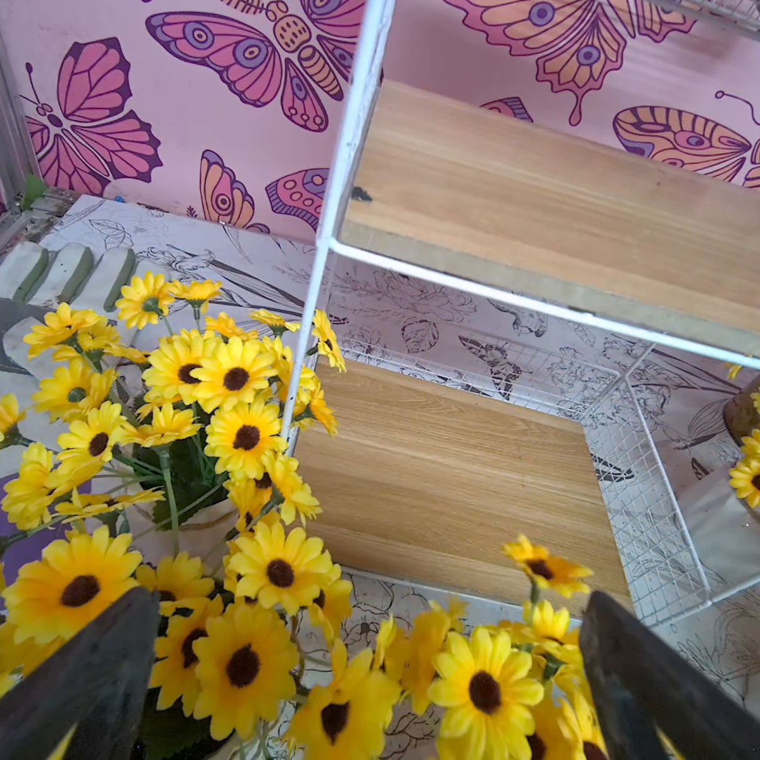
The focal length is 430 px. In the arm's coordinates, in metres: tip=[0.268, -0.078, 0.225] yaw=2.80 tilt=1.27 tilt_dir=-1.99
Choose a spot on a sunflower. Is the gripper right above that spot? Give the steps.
Sunflower: at (66, 587)
Where the gripper would land: (318, 684)
Offset right in the picture ≈ -0.087 m
Offset up in the picture ≈ 0.021 m
Picture right, in the arm's axes = (cos(yaw), sin(yaw)) = (cos(2.80), sin(2.80)) = (-0.942, 0.335)
Picture up, in the arm's axes = (-sin(yaw), cos(yaw)) = (-0.335, -0.942)
Move = offset right × picture right + offset up × picture up = -0.087 × (-0.942, 0.335) + 0.021 × (-0.335, -0.942) = (0.075, -0.049) m
Goal = tip + move = (0.268, -0.078) + (0.075, -0.049) = (0.343, -0.127) m
Length of the move = √(0.075² + (-0.049)²) = 0.090 m
Lined up (within 0.02 m)? 0.090 ≥ 0.02, so no
